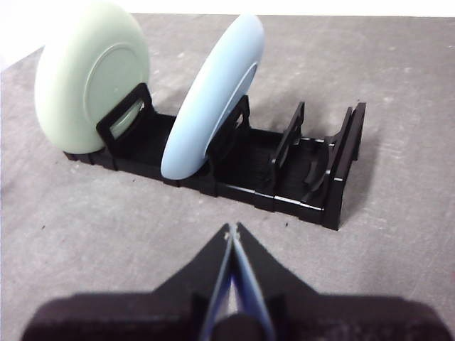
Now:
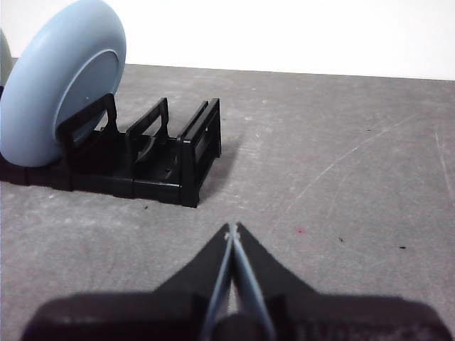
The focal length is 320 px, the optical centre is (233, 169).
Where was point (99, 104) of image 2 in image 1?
[237, 110]
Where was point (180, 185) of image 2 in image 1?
[322, 208]
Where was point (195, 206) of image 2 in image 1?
[336, 228]
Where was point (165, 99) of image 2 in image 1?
[303, 102]
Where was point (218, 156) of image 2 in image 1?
[356, 159]
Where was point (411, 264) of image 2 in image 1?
out of view
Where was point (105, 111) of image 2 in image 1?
[241, 114]
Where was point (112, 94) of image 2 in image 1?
[247, 95]
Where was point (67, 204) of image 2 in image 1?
[216, 212]
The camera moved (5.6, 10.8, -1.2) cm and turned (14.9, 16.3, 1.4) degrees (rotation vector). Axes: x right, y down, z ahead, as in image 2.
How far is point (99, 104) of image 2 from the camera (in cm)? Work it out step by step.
Same point in image 1: (237, 110)
Lens distortion: small
Without the rotation = (237, 110) rotated by (-14.9, -16.3, -1.4) degrees = (143, 195)
Shift in y = 195 - 104 = 91 px
Pixels from centre = 195 - 169 = 26 px
Depth = (focal length * move down - pixels from centre * move ahead) / shift = (320 * 10.8 - 26 * (-1.2)) / 91 = (3456 - (-31.2)) / 91 = 3487.2 / 91 = 38.3 cm
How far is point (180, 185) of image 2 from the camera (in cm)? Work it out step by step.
Same point in image 1: (322, 208)
Lens distortion: small
Without the rotation = (322, 208) rotated by (-14.9, -16.3, -1.4) degrees = (233, 293)
Shift in y = 293 - 185 = 108 px
Pixels from centre = 293 - 169 = 124 px
Depth = (focal length * move down - pixels from centre * move ahead) / shift = (320 * 10.8 - 124 * (-1.2)) / 108 = (3456 - (-148.8)) / 108 = 3604.8 / 108 = 33.4 cm
